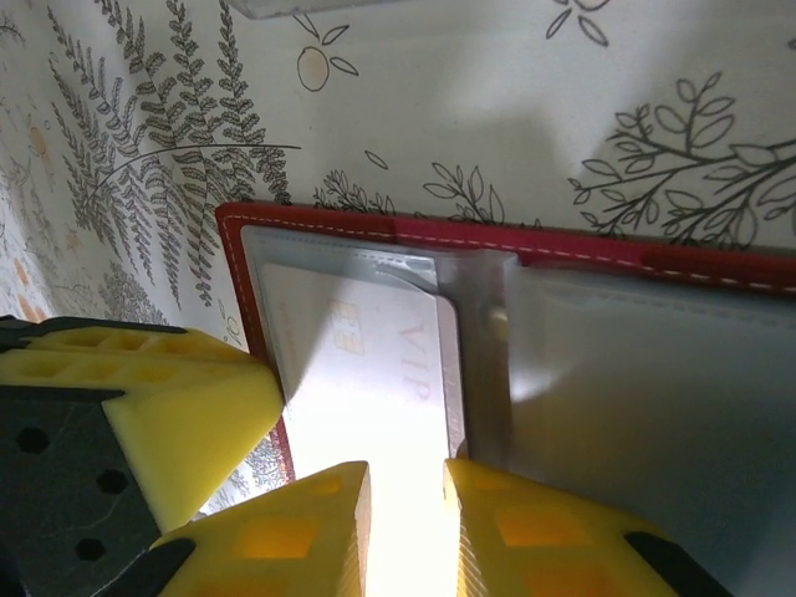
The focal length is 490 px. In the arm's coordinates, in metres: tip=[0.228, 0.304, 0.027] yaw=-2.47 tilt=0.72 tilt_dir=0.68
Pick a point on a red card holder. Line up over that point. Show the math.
Red card holder: pixel (739, 273)
Where the gripper would land: (434, 459)
Offset right in the picture ≈ 0.041 m
Offset up in the picture ≈ 0.049 m
Picture right, in the arm's axes = (cos(yaw), sin(yaw)) = (cos(-2.47), sin(-2.47)) = (-0.783, -0.622)
Picture up, in the arm's axes = (-sin(yaw), cos(yaw)) = (0.622, -0.783)
Move = offset right × picture right + offset up × picture up = 0.041 × (-0.783, -0.622) + 0.049 × (0.622, -0.783) = (-0.002, -0.064) m
Target = tip + move = (0.228, 0.304) + (-0.002, -0.064) = (0.226, 0.240) m
Distance to move = √((-0.002)² + (-0.064)²) = 0.064 m
Lined up already (within 0.02 m)? 0.064 ≥ 0.02, so no
